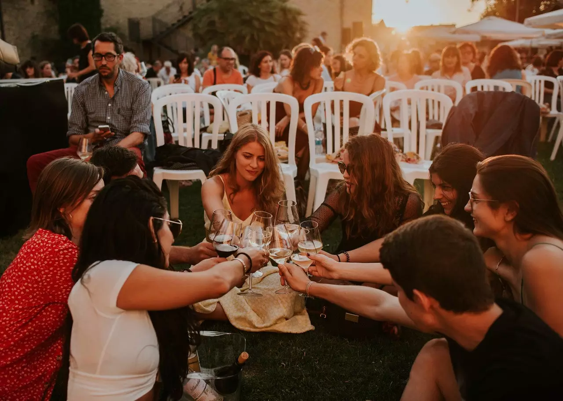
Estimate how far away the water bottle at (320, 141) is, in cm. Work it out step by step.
Edge pixels: (322, 124), (322, 154)
Real span ~ 32.9 cm
Span in pixels = 154 - 124 = 30 px
Focal length ~ 510 px
Depth = focal length * real span / span in pixels = 510 * 32.9 / 30 = 559.3 cm
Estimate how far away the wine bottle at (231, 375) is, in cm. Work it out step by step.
Edge pixels: (243, 351), (227, 394)
Real span ~ 22.0 cm
Span in pixels = sqrt((243 - 227)**2 + (394 - 351)**2) = 46 px
Depth = focal length * real span / span in pixels = 510 * 22.0 / 46 = 243.9 cm
